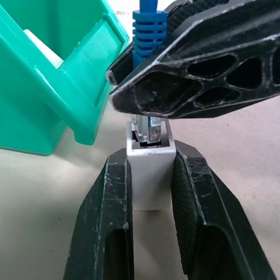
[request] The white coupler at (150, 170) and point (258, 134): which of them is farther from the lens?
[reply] point (258, 134)
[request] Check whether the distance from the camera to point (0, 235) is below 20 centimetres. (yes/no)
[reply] yes
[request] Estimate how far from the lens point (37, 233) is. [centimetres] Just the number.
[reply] 8.4
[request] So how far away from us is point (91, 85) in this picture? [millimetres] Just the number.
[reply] 100
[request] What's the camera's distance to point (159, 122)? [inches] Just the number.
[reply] 3.2
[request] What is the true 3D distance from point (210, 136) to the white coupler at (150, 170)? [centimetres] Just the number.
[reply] 6.4
